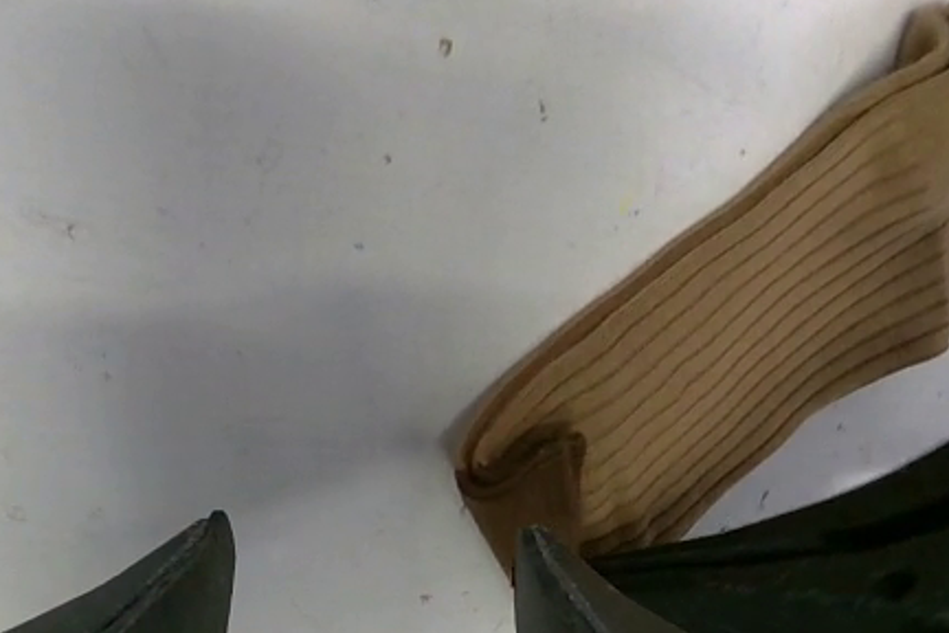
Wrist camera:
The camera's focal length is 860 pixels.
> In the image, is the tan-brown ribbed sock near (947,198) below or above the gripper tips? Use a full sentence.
In the image, the tan-brown ribbed sock near (947,198) is above the gripper tips.
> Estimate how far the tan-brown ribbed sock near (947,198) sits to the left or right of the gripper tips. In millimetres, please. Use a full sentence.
The arm's lateral step to align the jaws with the tan-brown ribbed sock near (947,198) is 148 mm to the right.
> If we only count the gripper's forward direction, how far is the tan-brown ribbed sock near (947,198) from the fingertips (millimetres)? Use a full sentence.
The remaining forward travel before the fingers are even with the tan-brown ribbed sock near (947,198) is 114 mm.
